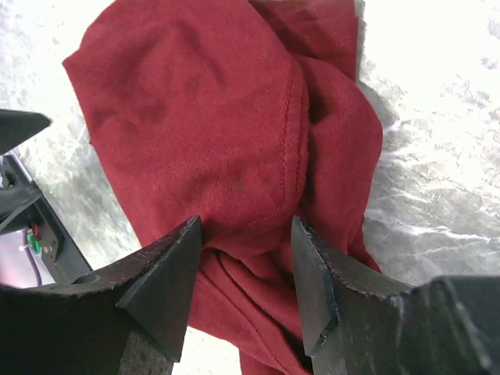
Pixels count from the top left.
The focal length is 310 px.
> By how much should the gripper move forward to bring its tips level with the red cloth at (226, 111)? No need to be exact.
Still 0.04 meters.
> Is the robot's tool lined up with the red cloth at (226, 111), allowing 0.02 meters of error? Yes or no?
no
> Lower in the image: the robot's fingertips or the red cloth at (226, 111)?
The robot's fingertips are lower in the image.
